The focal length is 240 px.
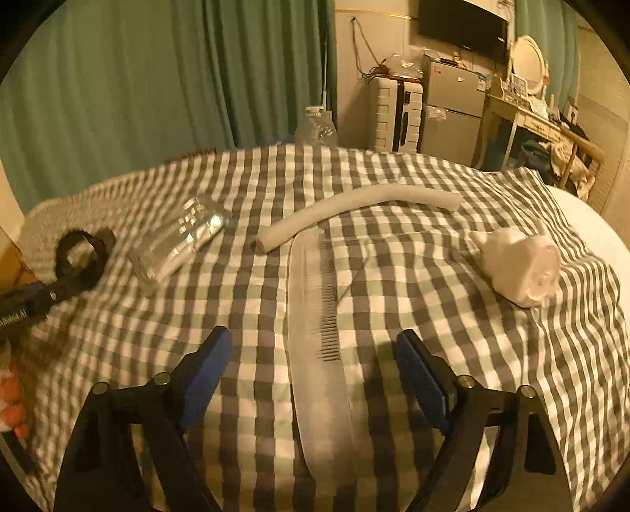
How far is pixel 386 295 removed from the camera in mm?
139

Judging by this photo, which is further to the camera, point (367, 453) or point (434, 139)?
point (434, 139)

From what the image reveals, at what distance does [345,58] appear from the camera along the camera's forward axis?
1.195 meters

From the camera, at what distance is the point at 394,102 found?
107.2 cm

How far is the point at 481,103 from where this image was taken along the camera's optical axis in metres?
0.963

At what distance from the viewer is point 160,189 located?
233 millimetres

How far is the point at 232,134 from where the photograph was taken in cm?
166.9

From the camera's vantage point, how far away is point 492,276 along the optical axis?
0.411 feet

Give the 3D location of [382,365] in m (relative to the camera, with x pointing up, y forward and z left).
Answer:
(-0.052, 0.112, -0.034)

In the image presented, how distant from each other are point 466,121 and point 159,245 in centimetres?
161.5

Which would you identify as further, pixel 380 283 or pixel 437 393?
pixel 380 283

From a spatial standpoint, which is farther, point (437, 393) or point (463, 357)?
point (463, 357)

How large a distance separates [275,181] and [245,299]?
0.128 meters

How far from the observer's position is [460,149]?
1212mm

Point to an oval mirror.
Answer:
[528,63]

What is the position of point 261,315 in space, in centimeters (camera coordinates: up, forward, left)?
(-3.0, 13.6, 3.1)

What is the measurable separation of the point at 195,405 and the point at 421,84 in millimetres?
1580
